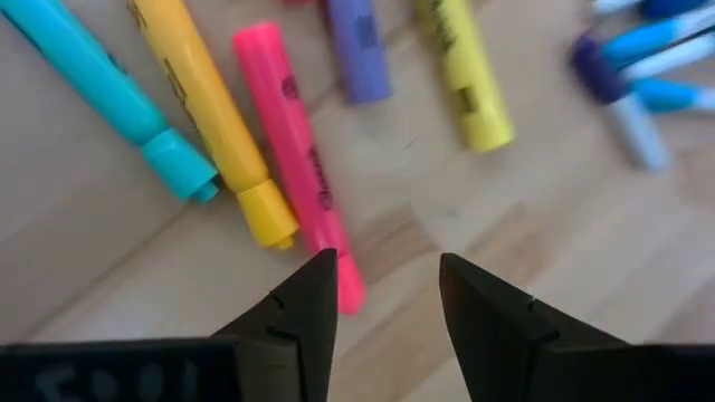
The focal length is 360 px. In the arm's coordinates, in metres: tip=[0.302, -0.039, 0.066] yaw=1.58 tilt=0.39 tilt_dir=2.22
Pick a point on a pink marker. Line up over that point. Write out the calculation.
Pink marker: pixel (293, 145)
Where the gripper would land: (343, 232)
Offset right in the picture ≈ -0.024 m
Offset up in the picture ≈ 0.038 m
Picture right, in the arm's axes = (cos(yaw), sin(yaw)) = (cos(1.58), sin(1.58)) = (-0.009, 1.000)
Picture up, in the arm's axes = (-sin(yaw), cos(yaw)) = (-1.000, -0.009)
Move = offset right × picture right + offset up × picture up = -0.024 × (-0.009, 1.000) + 0.038 × (-1.000, -0.009) = (-0.038, -0.024) m
Goal = tip + move = (0.302, -0.039) + (-0.038, -0.024) = (0.264, -0.063) m
Length of the move = √((-0.038)² + (-0.024)²) = 0.045 m
Lined up to begin with (within 0.02 m)? 0.045 ≥ 0.02, so no
